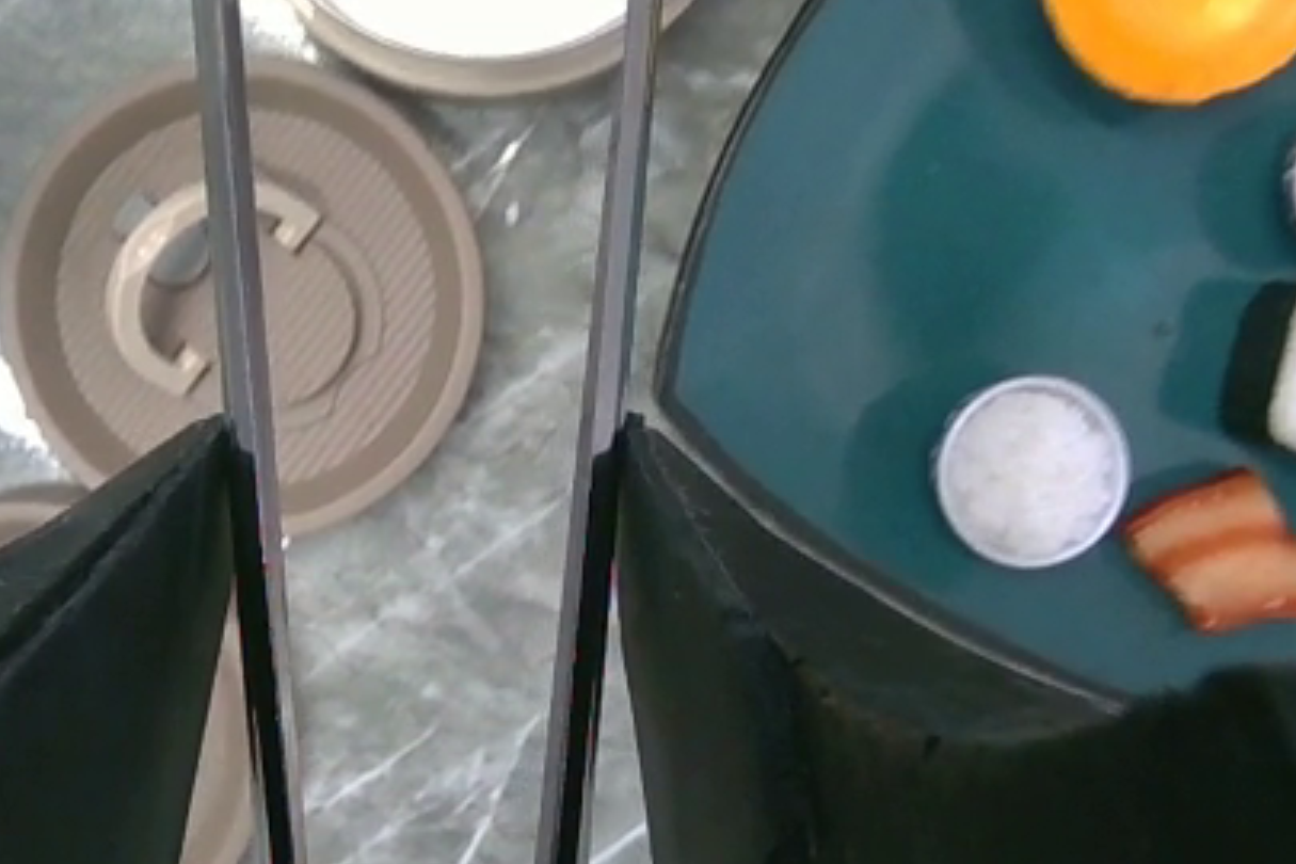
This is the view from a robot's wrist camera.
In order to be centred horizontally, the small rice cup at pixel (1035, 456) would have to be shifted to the left.
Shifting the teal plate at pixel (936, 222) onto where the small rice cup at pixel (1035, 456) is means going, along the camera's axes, 1.5 cm right, 5.3 cm down and 2.0 cm back.
